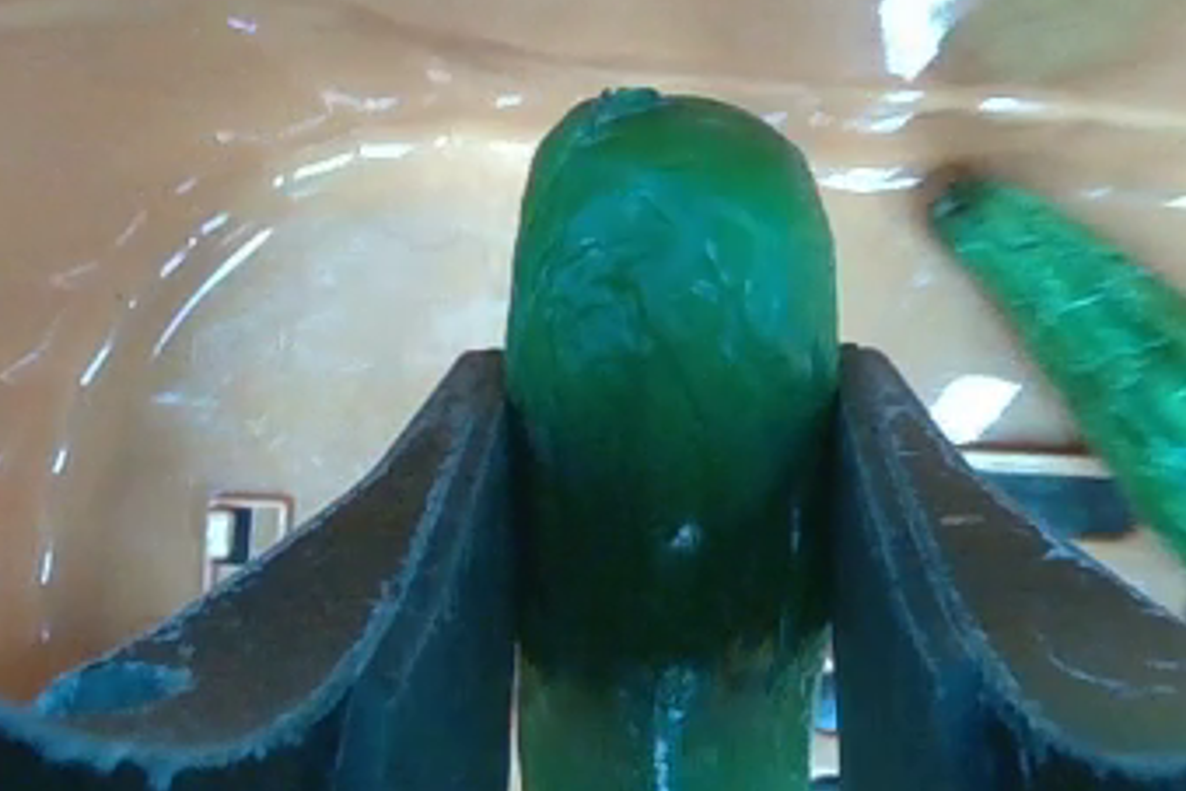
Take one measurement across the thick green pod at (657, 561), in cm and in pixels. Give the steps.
True size ~ 1.9 cm
Edge pixels: (519, 561), (830, 561)
Size in pixels = 830 - 519 = 311 px
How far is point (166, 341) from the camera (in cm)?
22.2
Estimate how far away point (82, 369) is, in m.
0.22
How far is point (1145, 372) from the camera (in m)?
0.22
